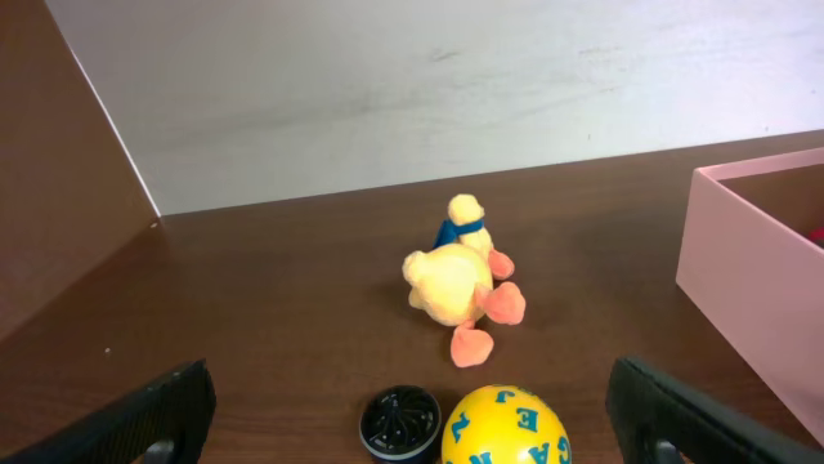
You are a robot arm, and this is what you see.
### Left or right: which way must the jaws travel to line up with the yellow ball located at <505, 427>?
right

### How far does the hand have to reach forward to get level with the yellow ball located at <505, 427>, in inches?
2.9

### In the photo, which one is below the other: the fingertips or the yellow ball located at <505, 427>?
the yellow ball located at <505, 427>

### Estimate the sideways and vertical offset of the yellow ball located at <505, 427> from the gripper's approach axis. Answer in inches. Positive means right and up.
1.8, -4.2

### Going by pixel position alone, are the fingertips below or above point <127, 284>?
below

